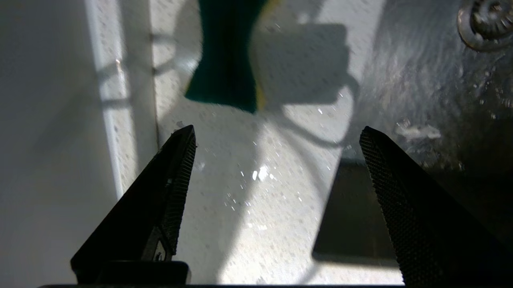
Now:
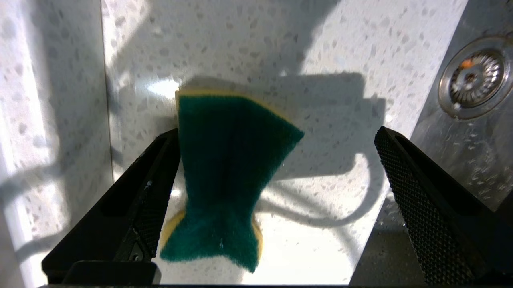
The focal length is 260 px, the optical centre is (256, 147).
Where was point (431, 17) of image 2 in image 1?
out of view
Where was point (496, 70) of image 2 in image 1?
out of view
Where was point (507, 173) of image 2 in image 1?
out of view
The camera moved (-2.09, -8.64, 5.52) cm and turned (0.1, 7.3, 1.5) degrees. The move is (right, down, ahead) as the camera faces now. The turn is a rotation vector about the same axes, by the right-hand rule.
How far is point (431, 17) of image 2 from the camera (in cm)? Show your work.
In image 1: out of view, so can't triangulate
Estimated depth: about 11.1 cm
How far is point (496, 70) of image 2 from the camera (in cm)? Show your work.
In image 1: out of view, so can't triangulate
Estimated depth: about 37.6 cm
